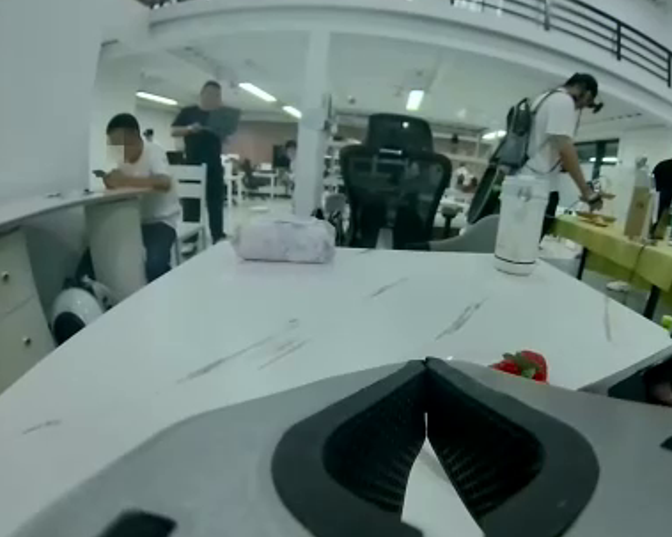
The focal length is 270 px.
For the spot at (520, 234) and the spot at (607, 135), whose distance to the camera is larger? spot at (607, 135)
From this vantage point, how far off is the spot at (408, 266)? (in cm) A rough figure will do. 48
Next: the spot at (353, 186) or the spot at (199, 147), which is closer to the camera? spot at (353, 186)
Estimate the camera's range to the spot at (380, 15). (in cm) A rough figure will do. 211
